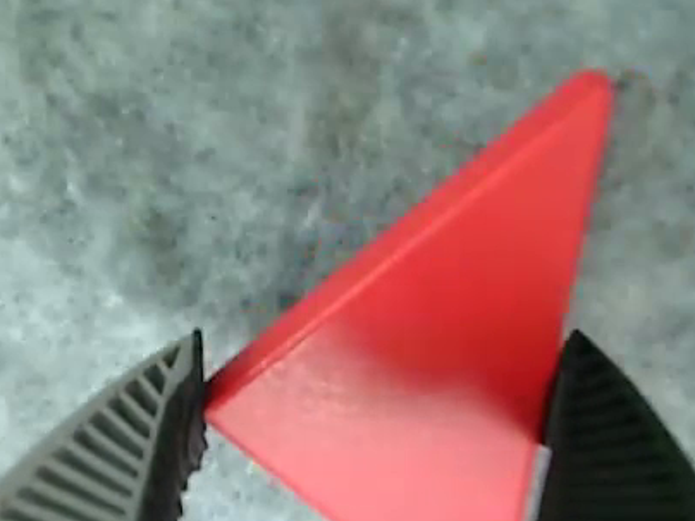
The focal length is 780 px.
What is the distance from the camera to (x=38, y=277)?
0.125 meters

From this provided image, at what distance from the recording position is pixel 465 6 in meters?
0.116

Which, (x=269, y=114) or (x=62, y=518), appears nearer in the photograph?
(x=62, y=518)

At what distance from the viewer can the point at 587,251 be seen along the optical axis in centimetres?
13.5

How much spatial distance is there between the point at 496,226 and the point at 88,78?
0.062 m

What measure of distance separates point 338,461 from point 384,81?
5.9 cm

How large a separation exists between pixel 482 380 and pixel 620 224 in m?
0.037

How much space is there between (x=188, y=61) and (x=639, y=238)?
0.258ft

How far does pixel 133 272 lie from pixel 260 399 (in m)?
0.031

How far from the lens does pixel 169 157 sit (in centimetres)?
11.9

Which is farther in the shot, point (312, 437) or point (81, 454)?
point (312, 437)

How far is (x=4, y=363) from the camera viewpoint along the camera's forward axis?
0.429 ft

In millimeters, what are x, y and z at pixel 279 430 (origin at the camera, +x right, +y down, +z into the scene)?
(-10, 26, 118)

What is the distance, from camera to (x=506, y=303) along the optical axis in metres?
0.113

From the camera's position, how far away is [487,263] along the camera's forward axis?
110 millimetres

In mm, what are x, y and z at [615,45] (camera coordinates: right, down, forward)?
(40, -32, 121)

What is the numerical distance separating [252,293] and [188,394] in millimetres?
25

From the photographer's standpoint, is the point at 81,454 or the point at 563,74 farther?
the point at 563,74

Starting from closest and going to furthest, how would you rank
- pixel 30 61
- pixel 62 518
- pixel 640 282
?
pixel 62 518, pixel 30 61, pixel 640 282

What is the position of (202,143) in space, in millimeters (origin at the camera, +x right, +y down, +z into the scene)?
(-22, -18, 119)

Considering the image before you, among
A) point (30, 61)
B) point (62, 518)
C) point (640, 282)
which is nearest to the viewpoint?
point (62, 518)

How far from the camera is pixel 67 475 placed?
91mm

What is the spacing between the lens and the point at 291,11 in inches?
4.43
